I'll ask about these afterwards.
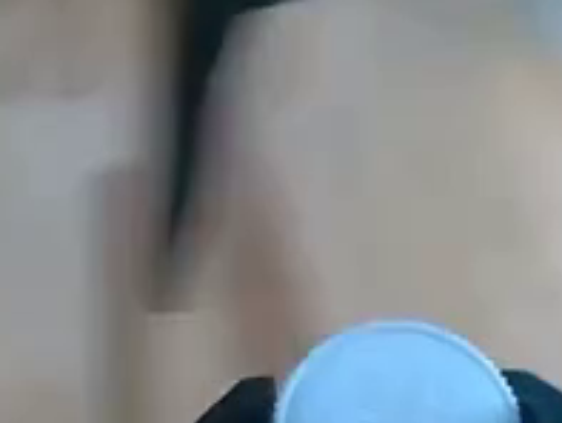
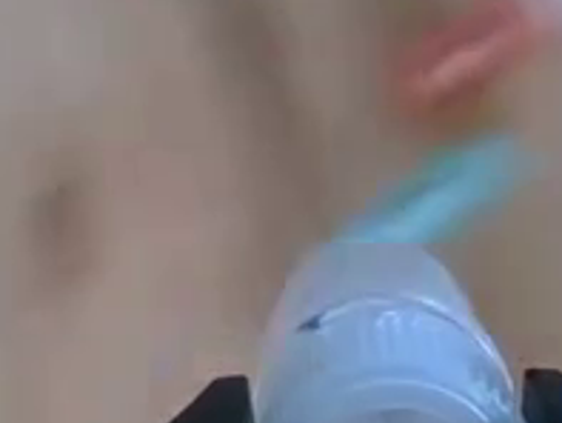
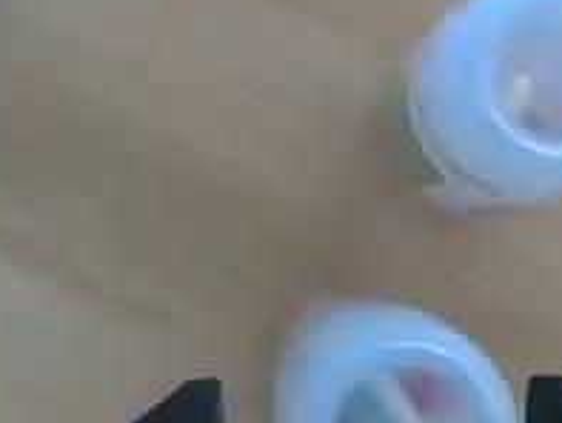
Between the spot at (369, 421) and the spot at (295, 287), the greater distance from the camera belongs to the spot at (295, 287).
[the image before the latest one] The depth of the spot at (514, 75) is 31.6 cm.
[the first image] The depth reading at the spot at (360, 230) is 42.7 cm.
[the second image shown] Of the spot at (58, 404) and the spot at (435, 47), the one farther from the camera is the spot at (435, 47).
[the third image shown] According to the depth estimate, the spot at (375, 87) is 19.0 cm from the camera.
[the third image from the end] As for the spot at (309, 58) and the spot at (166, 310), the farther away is the spot at (309, 58).
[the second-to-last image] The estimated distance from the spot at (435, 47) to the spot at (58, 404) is 16.9 cm.
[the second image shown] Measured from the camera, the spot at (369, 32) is 31.5 cm away.
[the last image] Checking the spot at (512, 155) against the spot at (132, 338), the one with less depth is the spot at (512, 155).
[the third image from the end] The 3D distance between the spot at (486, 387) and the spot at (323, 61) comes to 41.9 cm.
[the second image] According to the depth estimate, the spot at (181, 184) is 28.8 cm from the camera.
